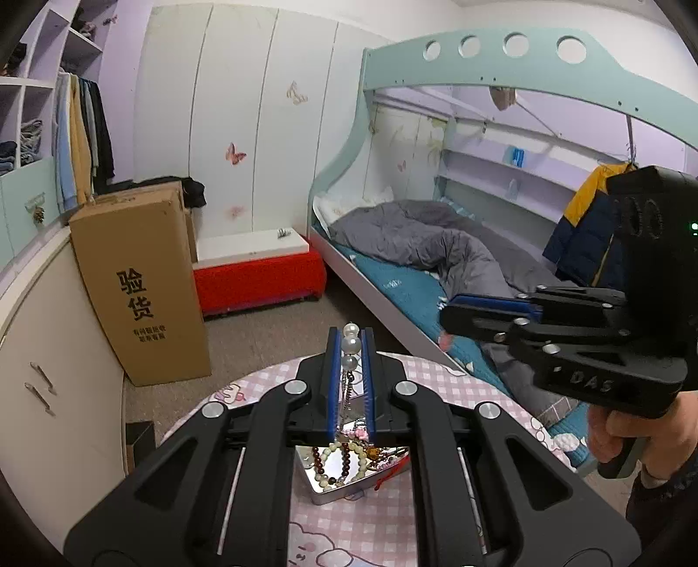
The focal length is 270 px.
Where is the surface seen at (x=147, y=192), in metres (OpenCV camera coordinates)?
(-0.751, -0.281, 0.757)

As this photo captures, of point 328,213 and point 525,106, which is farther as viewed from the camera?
point 328,213

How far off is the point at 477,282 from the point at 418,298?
26.5 cm

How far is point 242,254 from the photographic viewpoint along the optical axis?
1356 mm

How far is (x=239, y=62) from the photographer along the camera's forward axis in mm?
1068

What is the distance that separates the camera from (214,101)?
112.7 centimetres

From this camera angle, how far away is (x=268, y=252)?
1421 mm

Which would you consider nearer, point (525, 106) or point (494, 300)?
point (494, 300)

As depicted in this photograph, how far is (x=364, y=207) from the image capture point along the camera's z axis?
1710mm

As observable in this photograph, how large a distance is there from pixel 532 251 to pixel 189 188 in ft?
6.891

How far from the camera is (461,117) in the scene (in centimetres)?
186.3

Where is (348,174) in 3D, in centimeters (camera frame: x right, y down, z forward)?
(-1.9, -64.4, 176.0)

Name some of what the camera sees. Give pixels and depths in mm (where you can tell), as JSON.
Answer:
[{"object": "grey duvet", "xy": [436, 244], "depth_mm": 1227}, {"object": "pearl necklace", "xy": [350, 345]}]

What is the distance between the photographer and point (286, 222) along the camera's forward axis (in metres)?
1.717

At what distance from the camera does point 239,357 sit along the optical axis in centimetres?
122.2

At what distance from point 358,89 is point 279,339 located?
1613 millimetres

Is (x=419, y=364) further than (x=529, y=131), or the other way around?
(x=529, y=131)

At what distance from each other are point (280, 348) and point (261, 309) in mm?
337
